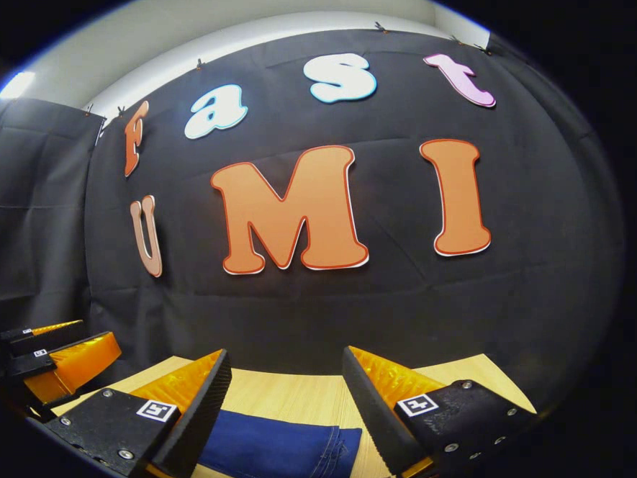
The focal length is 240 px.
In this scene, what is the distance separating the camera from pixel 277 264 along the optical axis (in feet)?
1.68

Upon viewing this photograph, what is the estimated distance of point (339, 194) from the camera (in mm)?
470

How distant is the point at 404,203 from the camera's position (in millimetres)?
456

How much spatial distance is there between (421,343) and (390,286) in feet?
0.70

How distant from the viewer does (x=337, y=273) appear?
1.630ft

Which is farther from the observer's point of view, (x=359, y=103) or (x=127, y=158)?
(x=127, y=158)

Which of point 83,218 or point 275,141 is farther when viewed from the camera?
point 83,218

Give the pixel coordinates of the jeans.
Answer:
(286,450)

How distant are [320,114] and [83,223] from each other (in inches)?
40.54

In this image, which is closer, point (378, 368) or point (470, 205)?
point (378, 368)

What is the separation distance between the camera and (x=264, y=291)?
20.98 inches

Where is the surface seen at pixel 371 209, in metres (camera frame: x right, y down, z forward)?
(0.112, -0.068, 0.466)

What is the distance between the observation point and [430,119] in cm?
42.5

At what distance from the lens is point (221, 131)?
1.666 feet

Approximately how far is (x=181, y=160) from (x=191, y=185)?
0.11 metres

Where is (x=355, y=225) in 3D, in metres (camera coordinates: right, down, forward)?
(0.077, -0.031, 0.474)

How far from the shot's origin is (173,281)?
0.59 meters

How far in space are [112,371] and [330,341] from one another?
0.97m
